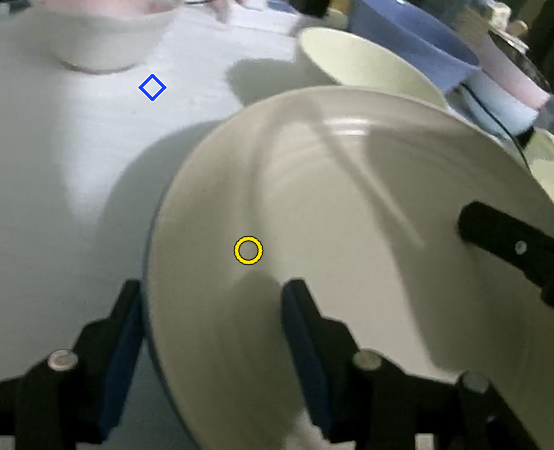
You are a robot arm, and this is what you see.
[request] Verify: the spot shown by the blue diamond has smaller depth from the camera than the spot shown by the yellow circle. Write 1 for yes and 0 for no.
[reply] 0
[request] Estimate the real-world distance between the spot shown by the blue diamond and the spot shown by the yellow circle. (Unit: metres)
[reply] 0.173
